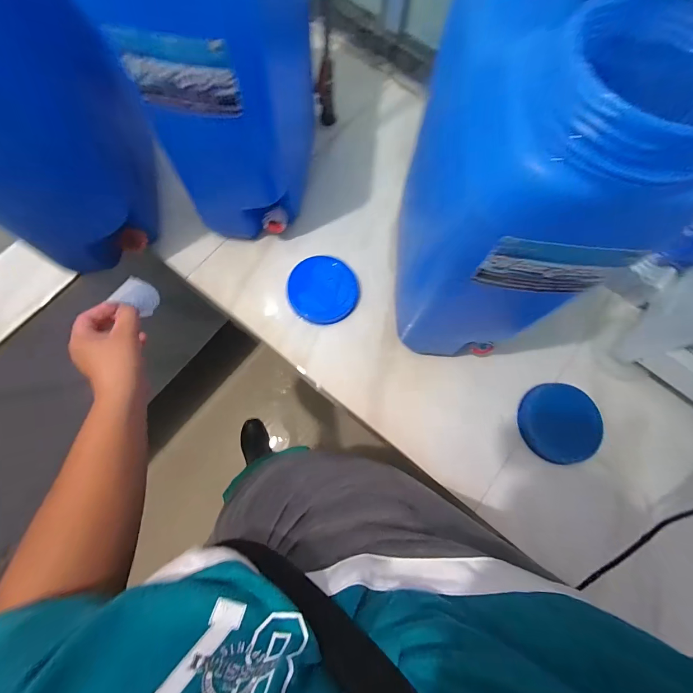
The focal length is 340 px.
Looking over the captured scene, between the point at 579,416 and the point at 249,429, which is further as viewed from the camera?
the point at 249,429

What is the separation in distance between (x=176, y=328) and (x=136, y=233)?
1.751ft

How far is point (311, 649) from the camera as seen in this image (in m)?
0.196

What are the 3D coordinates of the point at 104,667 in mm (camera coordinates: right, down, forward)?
(-125, 166, 177)

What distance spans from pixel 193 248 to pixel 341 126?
0.388 m

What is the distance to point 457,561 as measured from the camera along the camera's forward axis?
0.282 m

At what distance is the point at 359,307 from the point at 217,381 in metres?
1.016

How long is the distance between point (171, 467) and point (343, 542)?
4.026 ft

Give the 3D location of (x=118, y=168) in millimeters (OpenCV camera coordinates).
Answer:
(-323, -253, 485)

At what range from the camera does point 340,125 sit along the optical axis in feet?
2.269

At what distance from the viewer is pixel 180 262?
59.6 cm

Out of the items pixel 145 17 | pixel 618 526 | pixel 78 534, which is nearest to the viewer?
pixel 145 17

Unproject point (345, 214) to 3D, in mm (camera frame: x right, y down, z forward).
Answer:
(-3, -243, 632)

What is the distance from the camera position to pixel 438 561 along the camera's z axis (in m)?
0.285

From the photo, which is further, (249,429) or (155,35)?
(249,429)

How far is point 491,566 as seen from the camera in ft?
0.894

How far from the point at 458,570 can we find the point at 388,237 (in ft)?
1.622

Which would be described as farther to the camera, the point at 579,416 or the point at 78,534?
the point at 579,416

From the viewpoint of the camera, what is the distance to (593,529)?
484 mm

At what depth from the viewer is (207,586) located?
223 millimetres

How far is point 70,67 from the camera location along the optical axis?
1.289 ft

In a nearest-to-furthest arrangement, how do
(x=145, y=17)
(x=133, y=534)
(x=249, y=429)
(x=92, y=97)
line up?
(x=145, y=17), (x=133, y=534), (x=92, y=97), (x=249, y=429)

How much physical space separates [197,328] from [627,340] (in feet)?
3.516
